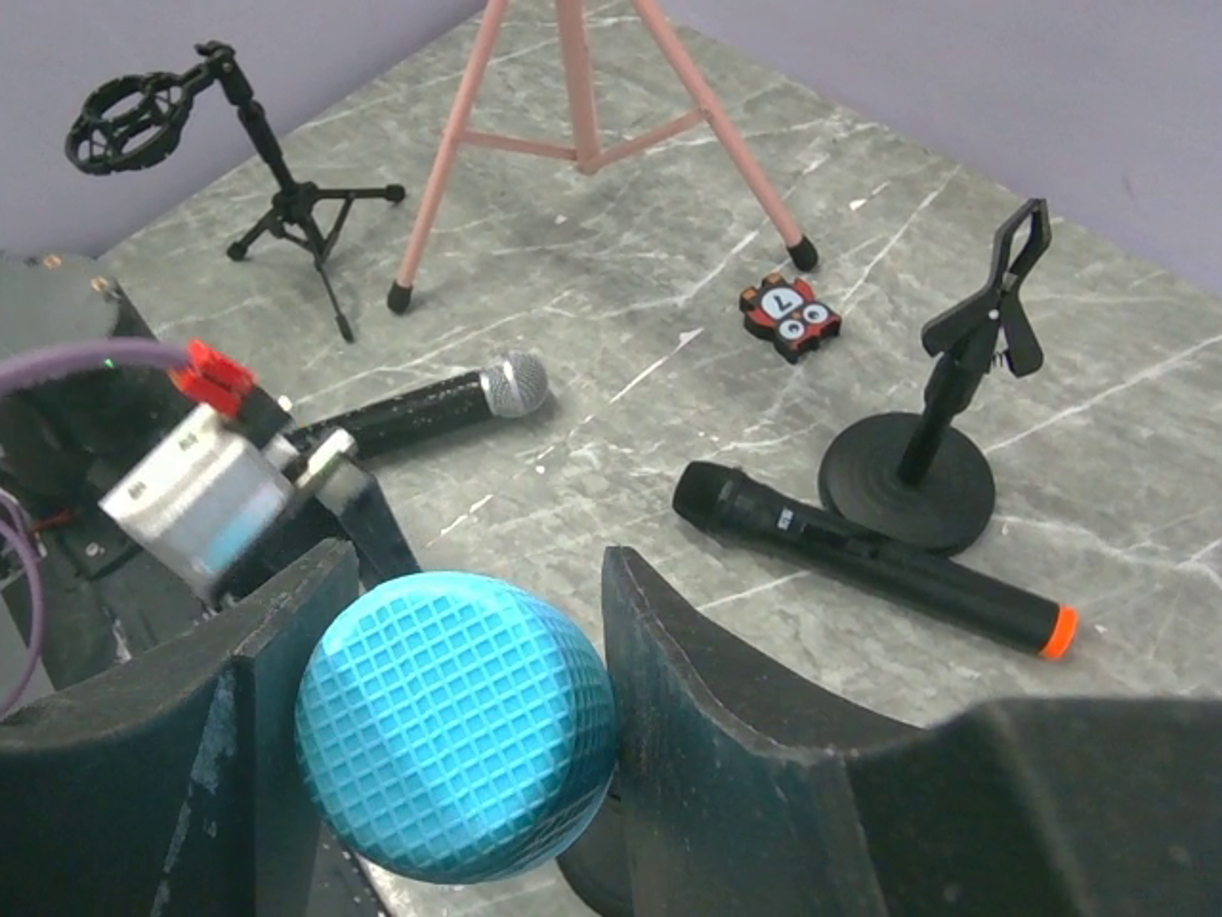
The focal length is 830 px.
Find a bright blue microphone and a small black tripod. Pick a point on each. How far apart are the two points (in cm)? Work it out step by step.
Bright blue microphone: pixel (457, 721), depth ≈ 10.1 cm
Small black tripod: pixel (142, 128), depth ≈ 62.5 cm
Offset across the image ≈ 39.1 cm
Depth offset = 62.5 - 10.1 = 52.4 cm
Total distance = sqrt(offset across the image^2 + depth offset^2) = sqrt(39.1^2 + 52.4^2) = 65.4 cm
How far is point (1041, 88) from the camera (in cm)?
61.1
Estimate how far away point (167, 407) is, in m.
0.315
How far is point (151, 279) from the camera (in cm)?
81.4
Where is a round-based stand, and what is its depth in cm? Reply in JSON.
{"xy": [936, 514], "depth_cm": 53.4}
